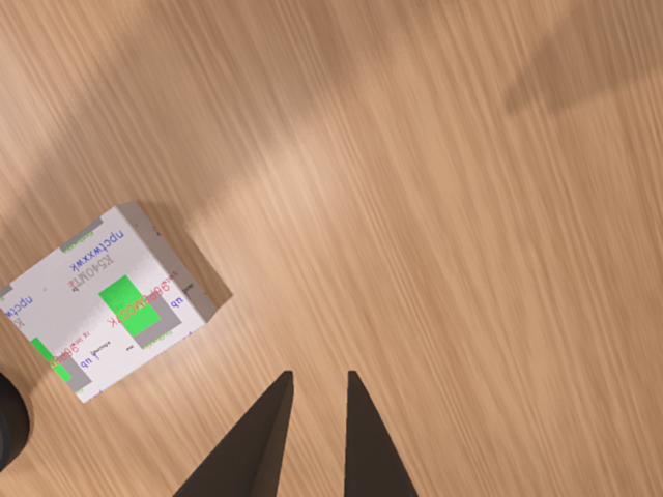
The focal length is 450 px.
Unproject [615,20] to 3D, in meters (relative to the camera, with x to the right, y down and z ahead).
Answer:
(0.145, -0.117, 0.227)

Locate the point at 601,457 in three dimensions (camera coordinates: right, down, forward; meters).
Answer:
(0.174, 0.135, 0.287)

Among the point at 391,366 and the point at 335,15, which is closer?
the point at 335,15

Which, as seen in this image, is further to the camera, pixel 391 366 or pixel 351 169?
pixel 391 366

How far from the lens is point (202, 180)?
10.12 inches

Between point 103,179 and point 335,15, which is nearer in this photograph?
point 335,15

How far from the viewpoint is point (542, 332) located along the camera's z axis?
26.9 cm

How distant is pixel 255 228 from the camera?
0.860ft

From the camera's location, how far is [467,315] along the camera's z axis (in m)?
0.27

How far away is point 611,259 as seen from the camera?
0.841 ft

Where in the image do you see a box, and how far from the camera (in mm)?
(107,301), 253 mm

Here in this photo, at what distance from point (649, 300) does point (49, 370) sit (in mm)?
375

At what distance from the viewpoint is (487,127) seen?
0.24 metres

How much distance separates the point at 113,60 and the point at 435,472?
31.9 centimetres

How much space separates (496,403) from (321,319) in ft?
0.41

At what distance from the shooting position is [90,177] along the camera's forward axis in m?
0.26

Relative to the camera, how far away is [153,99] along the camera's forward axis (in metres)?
0.25

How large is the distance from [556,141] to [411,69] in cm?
8.8
